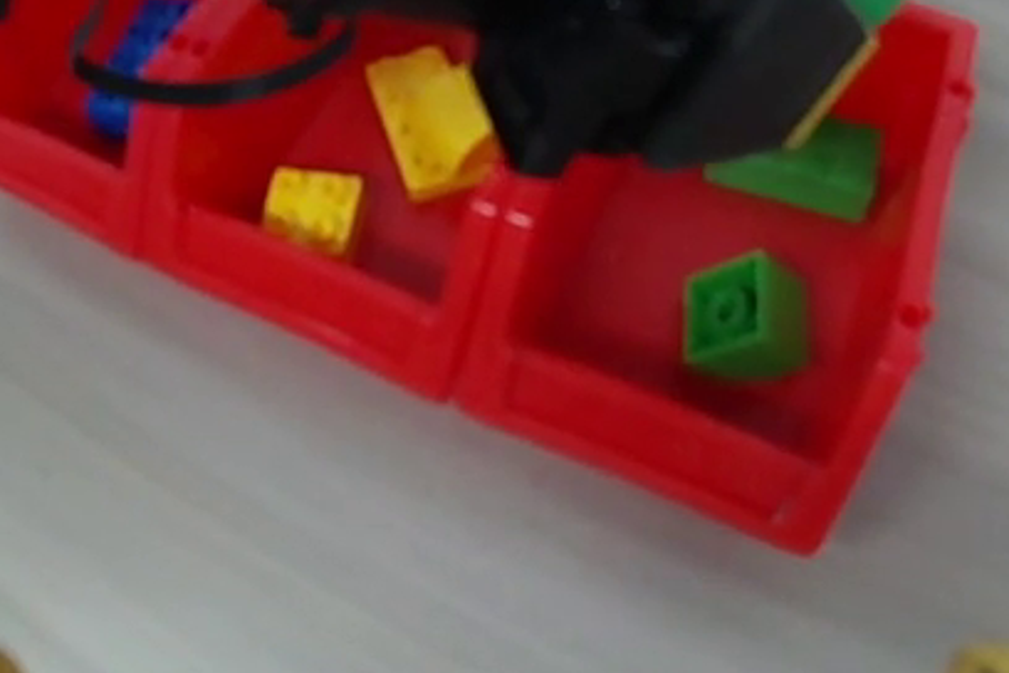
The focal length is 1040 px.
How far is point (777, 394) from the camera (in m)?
0.337
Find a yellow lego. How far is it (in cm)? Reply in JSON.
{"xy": [307, 206], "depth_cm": 36.2}
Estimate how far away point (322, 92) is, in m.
0.409
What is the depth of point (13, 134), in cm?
35.9
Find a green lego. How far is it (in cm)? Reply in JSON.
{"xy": [740, 305], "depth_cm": 33.1}
